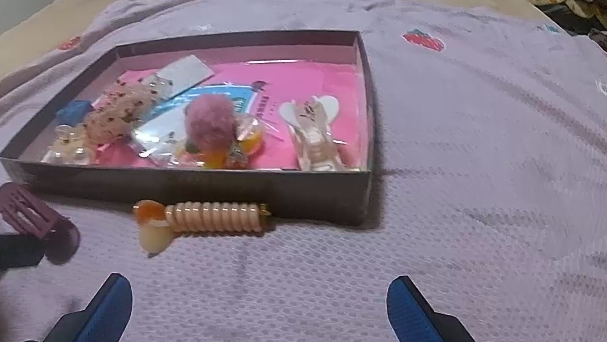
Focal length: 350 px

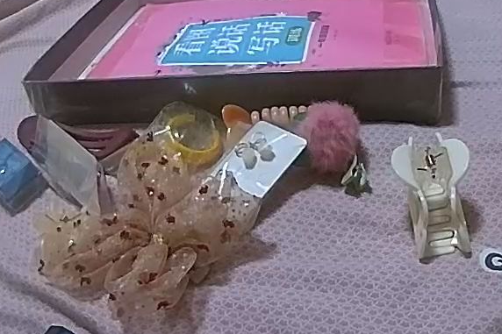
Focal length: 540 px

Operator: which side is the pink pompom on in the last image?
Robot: right
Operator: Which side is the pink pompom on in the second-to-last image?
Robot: left
